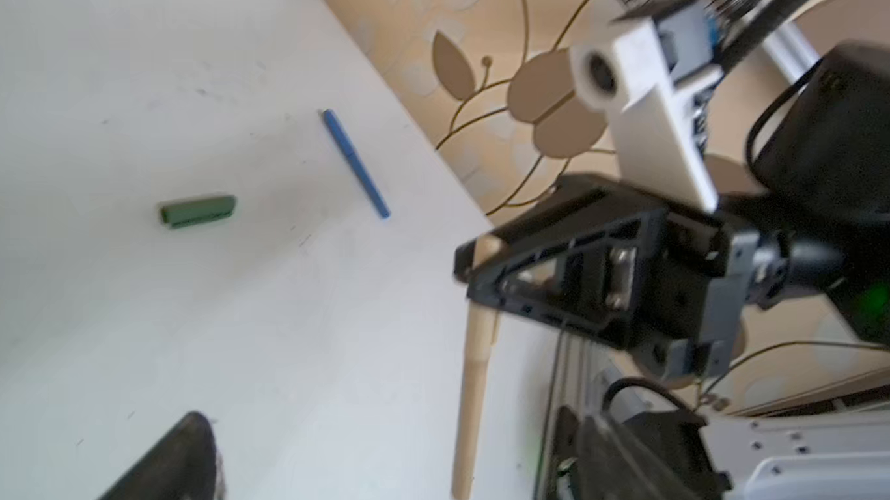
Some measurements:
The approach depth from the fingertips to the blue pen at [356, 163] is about 40 centimeters.
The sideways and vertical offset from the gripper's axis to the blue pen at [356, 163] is 4 centimeters to the left and 11 centimeters down.
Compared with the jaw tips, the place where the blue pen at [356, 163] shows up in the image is higher.
